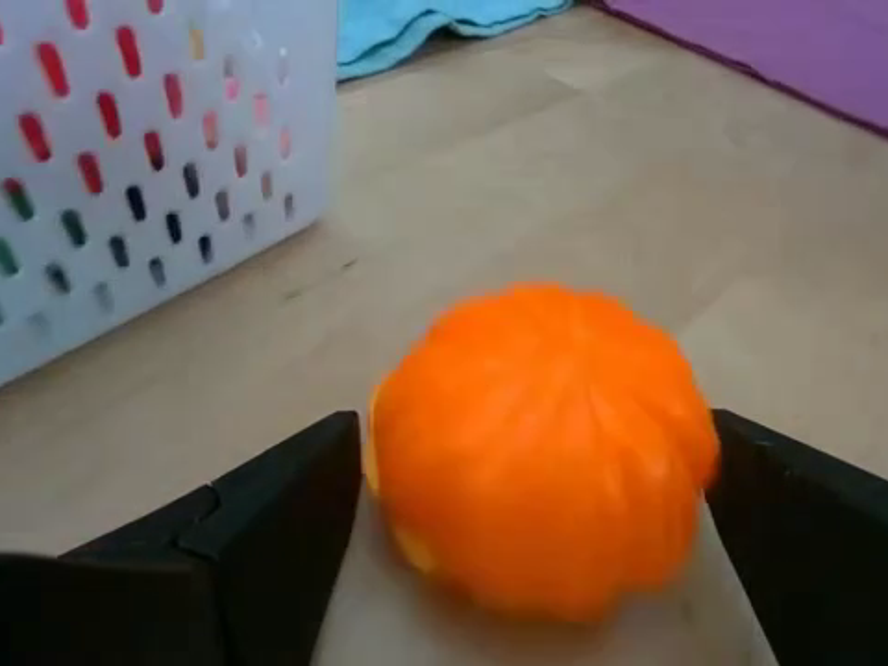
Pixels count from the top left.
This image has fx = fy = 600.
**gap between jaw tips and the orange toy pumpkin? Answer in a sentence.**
It's 3.5 centimeters.

